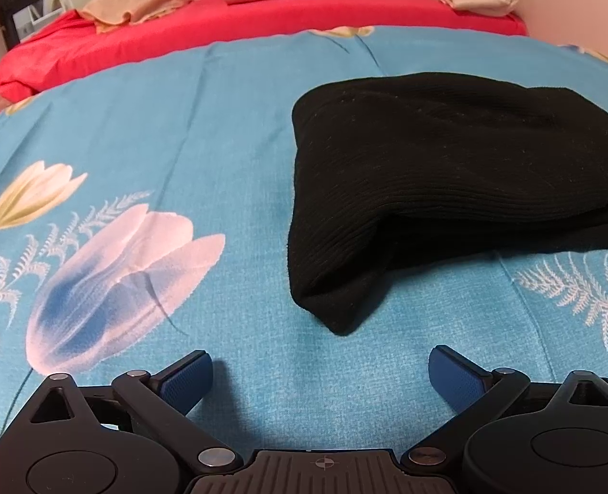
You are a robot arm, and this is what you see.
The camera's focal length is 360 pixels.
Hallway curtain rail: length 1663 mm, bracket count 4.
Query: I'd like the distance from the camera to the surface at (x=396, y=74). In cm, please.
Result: 36.5
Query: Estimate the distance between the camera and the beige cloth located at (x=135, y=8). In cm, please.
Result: 89.5
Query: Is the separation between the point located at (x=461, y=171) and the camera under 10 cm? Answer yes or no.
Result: No.
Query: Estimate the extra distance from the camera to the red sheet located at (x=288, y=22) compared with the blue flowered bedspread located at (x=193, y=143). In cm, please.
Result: 52.2
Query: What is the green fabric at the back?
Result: The fabric at the back is red, not green, and looks like a sheet or cover.
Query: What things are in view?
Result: A folded dark cloth, a floral sheet, a bright cover behind it, some pale cloths and a gripper are in view.
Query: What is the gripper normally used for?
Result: Grasping and moving objects
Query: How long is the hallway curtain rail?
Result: 1663 mm
